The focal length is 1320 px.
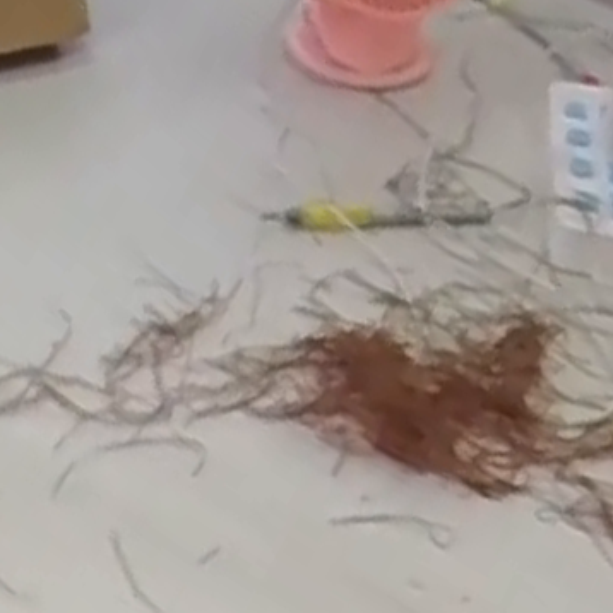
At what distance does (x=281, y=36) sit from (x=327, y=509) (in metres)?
0.453

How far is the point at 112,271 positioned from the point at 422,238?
0.173 metres

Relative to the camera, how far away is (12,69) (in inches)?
32.80

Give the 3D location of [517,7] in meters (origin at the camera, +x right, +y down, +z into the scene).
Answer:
(0.157, -0.221, 0.990)

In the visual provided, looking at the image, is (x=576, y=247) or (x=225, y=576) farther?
(x=576, y=247)

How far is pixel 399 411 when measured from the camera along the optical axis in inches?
22.63

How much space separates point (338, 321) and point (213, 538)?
168 millimetres

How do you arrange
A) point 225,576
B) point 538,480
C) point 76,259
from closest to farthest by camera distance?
point 225,576
point 538,480
point 76,259

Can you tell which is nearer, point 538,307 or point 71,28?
point 538,307

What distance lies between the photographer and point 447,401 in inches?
23.65

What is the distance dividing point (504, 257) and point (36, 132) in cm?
28.7

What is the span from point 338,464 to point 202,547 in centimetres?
7.8

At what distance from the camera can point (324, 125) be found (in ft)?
2.745

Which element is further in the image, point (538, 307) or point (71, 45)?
point (71, 45)

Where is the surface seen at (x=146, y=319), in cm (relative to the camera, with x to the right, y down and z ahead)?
(-7.6, 0.6, 62.7)

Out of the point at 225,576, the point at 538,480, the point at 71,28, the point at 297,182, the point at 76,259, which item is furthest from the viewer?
the point at 71,28

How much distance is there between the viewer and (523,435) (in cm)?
58.7

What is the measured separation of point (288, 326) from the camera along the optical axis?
646mm

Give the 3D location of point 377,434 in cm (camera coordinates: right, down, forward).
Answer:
(3.1, 5.5, 56.9)

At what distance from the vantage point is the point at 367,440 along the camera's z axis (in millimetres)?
568

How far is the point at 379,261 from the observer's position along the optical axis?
2.299ft

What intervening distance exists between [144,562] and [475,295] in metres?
0.258

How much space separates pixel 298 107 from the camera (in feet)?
2.779
